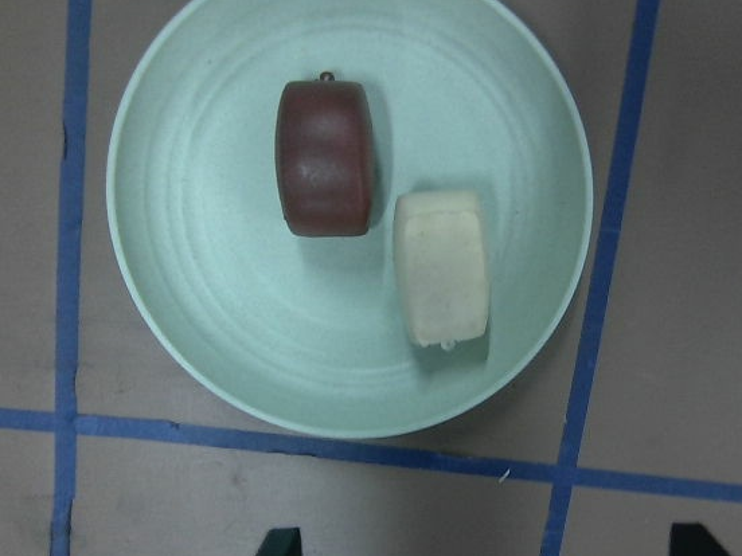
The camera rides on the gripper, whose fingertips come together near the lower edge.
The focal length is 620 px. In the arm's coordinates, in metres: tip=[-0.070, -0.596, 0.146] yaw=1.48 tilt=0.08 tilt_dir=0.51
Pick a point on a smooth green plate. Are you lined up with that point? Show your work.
Smooth green plate: pixel (285, 322)
Spot straight below the gripper: (450, 405)
Offset right in the picture ~ -0.074 m
Offset up in the picture ~ 0.034 m
Picture right, in the arm's axes = (cos(yaw), sin(yaw)) = (cos(1.48), sin(1.48)) = (0.091, 0.996)
Picture up, in the arm's axes = (-sin(yaw), cos(yaw)) = (-0.996, 0.091)
Move = offset right * picture right + offset up * picture up = -0.074 * (0.091, 0.996) + 0.034 * (-0.996, 0.091) = (-0.041, -0.071) m
Goal = tip + move = (-0.070, -0.596) + (-0.041, -0.071) = (-0.111, -0.667) m
Distance to move = sqrt((-0.041)**2 + (-0.071)**2) = 0.082 m
Lined up (within 0.02 m)? 0.082 >= 0.02, so no
